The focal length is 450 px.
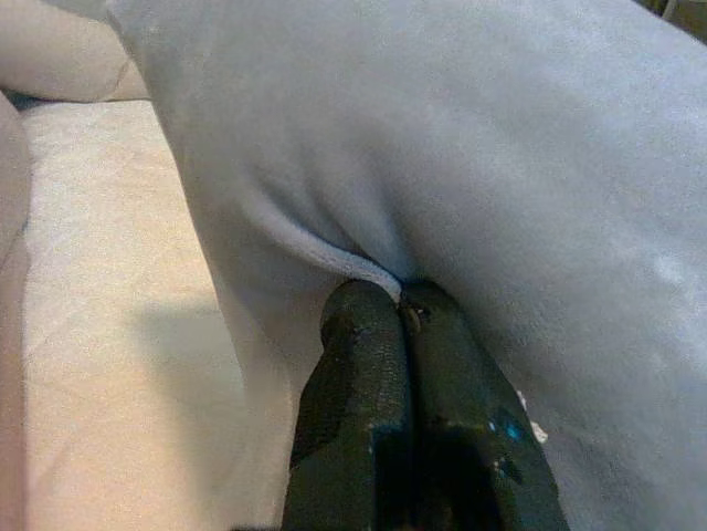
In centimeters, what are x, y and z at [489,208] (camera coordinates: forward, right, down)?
(7.9, 2.3, -1.0)

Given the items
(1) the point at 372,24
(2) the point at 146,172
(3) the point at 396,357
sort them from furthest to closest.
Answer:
(2) the point at 146,172 > (1) the point at 372,24 > (3) the point at 396,357

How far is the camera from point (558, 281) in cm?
7.5

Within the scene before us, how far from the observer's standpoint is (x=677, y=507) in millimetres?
66

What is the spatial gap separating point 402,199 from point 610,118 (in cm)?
4.2

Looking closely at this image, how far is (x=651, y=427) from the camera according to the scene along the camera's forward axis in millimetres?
68

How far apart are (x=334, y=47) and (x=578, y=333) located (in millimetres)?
77

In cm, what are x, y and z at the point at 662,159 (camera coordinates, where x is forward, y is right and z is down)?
(8.1, 5.5, -1.9)

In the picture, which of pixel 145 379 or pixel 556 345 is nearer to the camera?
pixel 556 345

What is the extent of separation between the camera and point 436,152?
0.083m

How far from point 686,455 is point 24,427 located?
387mm

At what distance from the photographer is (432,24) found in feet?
0.310

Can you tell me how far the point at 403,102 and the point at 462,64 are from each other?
0.57 inches

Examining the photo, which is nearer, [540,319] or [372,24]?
[540,319]

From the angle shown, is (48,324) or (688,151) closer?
(688,151)

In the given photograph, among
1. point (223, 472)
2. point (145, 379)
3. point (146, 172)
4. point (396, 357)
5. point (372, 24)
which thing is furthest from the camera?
point (146, 172)

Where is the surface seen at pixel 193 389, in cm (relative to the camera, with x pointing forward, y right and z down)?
(34.6, -12.8, 9.7)

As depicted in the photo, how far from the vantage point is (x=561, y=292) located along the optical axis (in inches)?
2.96

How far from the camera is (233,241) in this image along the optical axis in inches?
4.68

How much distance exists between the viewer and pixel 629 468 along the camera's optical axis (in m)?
0.069

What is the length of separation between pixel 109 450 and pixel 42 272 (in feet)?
0.820

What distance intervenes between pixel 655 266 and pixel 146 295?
440 mm

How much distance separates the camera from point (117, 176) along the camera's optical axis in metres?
0.637
